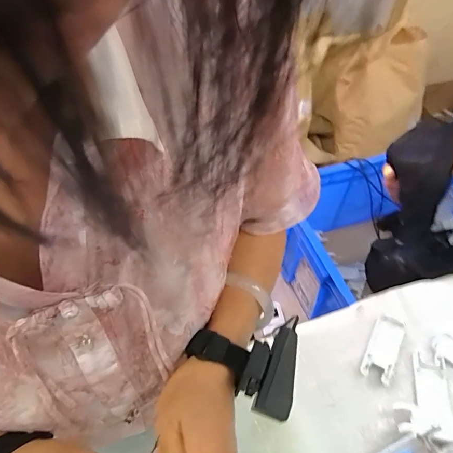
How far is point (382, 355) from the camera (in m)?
0.510
